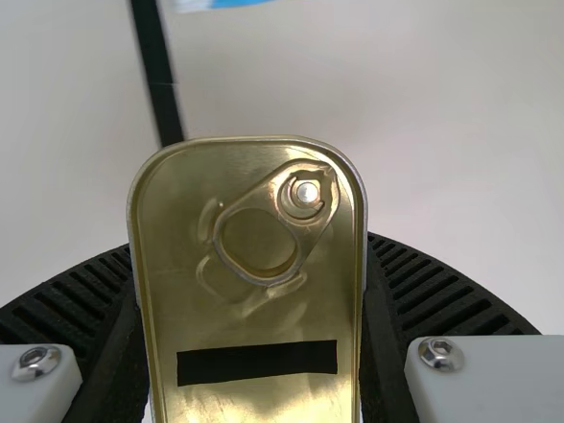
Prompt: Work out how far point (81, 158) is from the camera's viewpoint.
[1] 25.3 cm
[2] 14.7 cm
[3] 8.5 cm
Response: [1] 25.3 cm

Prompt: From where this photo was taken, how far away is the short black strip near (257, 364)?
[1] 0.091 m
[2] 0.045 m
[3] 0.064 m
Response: [1] 0.091 m

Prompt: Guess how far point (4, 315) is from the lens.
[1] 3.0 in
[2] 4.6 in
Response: [1] 3.0 in

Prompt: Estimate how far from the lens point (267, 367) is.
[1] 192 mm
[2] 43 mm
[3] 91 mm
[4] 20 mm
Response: [3] 91 mm

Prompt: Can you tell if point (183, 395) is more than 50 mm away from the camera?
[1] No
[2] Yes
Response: [2] Yes

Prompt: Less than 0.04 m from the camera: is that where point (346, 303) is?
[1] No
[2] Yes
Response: [1] No

